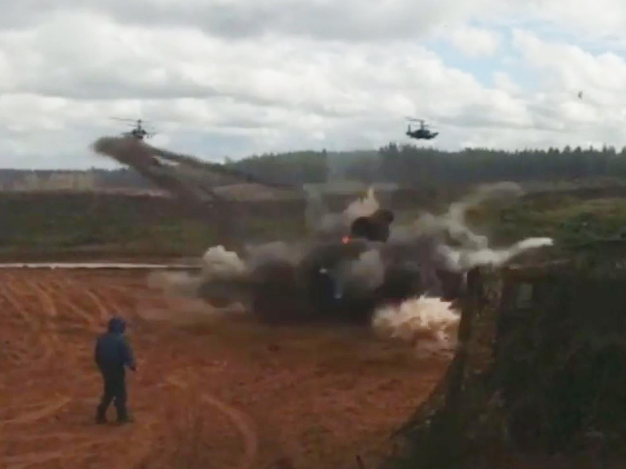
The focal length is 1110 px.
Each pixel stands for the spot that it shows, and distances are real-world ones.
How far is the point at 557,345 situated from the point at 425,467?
1.92 metres

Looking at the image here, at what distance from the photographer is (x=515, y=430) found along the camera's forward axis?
39.0 feet

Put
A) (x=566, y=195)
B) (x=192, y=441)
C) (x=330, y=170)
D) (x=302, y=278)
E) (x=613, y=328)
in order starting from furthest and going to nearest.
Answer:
(x=566, y=195) → (x=330, y=170) → (x=302, y=278) → (x=192, y=441) → (x=613, y=328)

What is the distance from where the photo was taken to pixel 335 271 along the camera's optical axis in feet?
85.9

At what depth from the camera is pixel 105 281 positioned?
1446 inches

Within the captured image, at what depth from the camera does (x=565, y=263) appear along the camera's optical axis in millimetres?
11867

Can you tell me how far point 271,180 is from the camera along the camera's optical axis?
1486 inches

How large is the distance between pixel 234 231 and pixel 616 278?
80.5ft

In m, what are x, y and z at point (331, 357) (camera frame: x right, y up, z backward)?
(0.36, -2.47, -22.22)

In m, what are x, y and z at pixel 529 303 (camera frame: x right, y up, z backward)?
(2.35, -0.74, -12.02)

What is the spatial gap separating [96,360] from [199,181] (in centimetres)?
1956

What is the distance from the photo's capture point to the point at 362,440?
15.1 meters

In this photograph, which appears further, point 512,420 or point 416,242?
point 416,242

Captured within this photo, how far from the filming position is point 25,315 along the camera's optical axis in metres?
28.4

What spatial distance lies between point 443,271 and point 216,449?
13663 mm

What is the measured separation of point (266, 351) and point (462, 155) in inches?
1496

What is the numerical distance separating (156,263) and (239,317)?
19.5 meters

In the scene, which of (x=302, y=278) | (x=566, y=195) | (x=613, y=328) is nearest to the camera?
(x=613, y=328)

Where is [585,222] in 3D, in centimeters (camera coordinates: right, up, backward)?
(477, 22, -1942)

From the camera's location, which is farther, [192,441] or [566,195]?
[566,195]

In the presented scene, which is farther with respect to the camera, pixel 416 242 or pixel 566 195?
pixel 566 195

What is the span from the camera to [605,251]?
1186 cm

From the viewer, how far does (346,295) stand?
1027 inches
